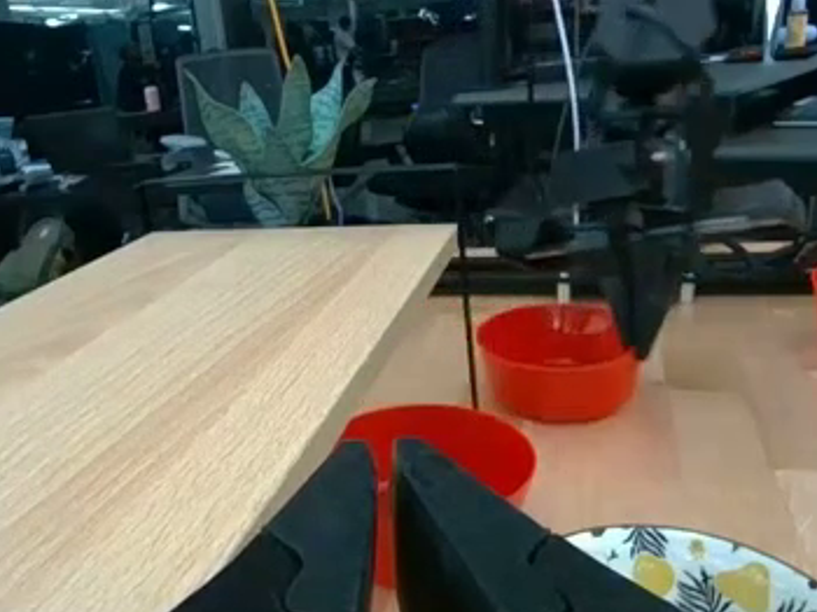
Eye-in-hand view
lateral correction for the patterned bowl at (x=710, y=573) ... right
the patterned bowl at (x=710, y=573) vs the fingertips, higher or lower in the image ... lower
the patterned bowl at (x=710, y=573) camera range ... 11.6 inches
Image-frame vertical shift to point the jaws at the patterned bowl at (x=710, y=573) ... down
